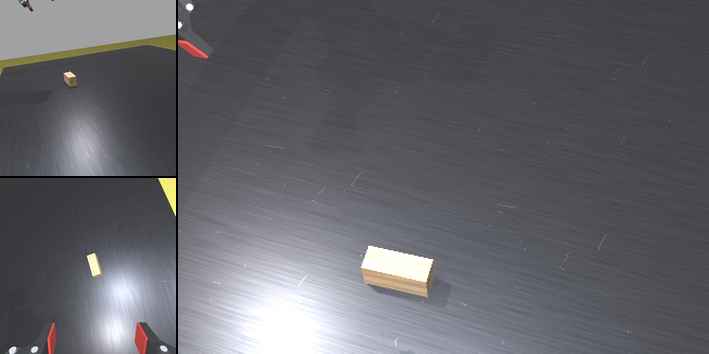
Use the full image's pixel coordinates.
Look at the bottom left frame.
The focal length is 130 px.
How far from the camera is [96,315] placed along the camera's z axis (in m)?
0.390

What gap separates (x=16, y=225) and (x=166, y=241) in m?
0.586

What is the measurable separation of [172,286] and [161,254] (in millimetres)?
93

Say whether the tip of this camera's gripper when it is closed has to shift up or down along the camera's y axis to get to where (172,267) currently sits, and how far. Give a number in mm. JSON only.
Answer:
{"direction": "up", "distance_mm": 58}

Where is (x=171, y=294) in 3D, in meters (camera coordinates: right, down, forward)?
(0.215, 0.074, 0.343)

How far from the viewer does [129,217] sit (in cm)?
42.4

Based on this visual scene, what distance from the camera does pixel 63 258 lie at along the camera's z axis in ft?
1.536

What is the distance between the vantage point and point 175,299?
1.110ft

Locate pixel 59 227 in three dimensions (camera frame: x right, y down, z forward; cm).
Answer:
(-10.7, -14.4, 50.2)

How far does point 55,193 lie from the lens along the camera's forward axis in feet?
1.798

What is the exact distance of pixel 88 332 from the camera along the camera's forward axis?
1.273 feet

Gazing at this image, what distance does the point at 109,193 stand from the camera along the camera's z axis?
1.531ft

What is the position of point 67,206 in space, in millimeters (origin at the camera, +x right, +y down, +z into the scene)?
(-82, -233, 515)

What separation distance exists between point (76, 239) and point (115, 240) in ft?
0.456

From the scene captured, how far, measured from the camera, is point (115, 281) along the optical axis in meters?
0.394

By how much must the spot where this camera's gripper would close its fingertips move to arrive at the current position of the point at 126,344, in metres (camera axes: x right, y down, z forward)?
(0.093, 0.144, 0.225)

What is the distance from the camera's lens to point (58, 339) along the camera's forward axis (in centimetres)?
41.2

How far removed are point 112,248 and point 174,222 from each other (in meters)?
0.187

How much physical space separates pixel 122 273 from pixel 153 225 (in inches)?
6.71

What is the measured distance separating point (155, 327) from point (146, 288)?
98mm
